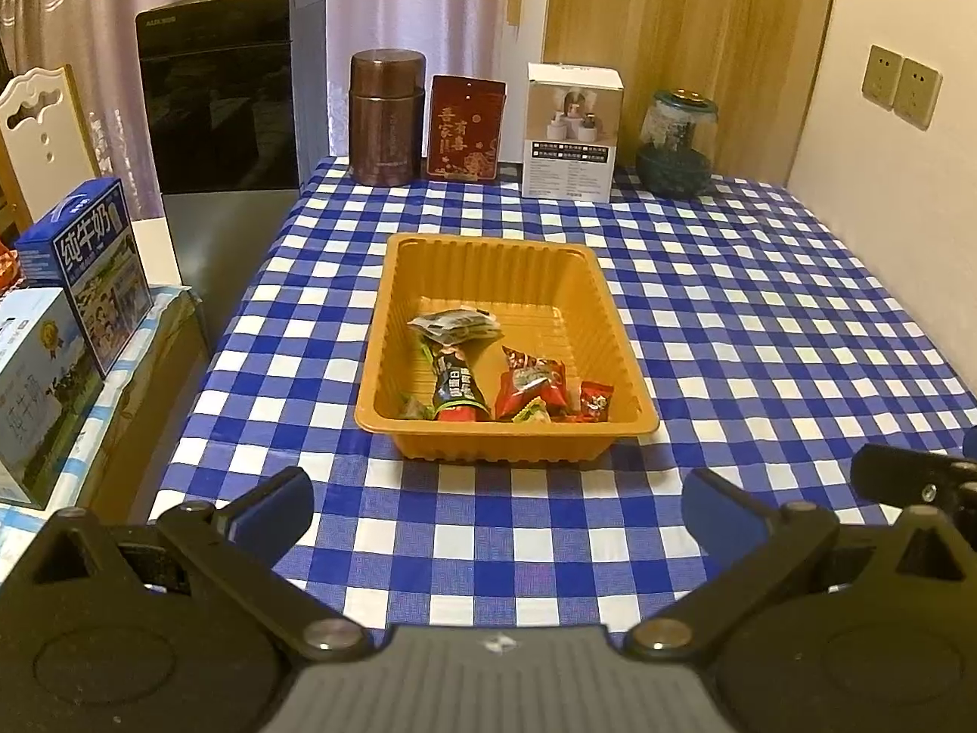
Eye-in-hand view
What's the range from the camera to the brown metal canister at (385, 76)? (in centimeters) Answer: 72.5
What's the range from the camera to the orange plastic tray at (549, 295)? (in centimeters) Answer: 60.6
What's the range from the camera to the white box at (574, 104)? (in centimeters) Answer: 73.5
